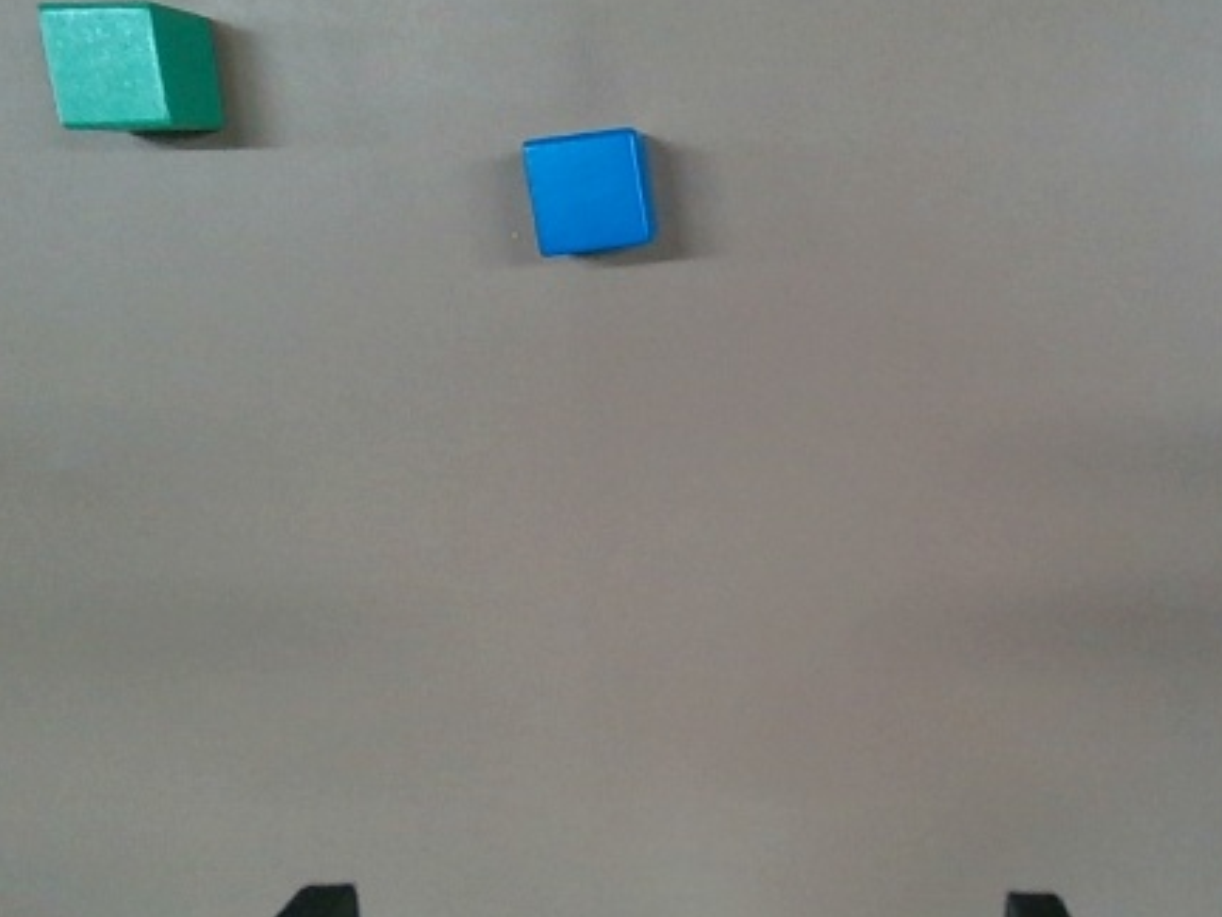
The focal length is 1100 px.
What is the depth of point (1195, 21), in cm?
50.0
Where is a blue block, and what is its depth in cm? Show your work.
Position in the image: (586, 176)
Edges: (532, 201), (649, 182)
Apparent span = √((649 - 532)² + (201 - 182)²) = 119 px
Real span ≈ 5.2 cm
Depth = focal length × real span / apparent span = 1100 × 5.2 / 119 = 48.1 cm
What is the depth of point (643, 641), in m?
0.591
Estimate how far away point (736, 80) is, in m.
0.509
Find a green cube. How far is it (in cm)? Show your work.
Position in the image: (128, 63)
Edges: (131, 1), (131, 128)
Apparent span = 128 - 1 = 127 px
Real span ≈ 5.1 cm
Depth = focal length × real span / apparent span = 1100 × 5.1 / 127 = 44.2 cm
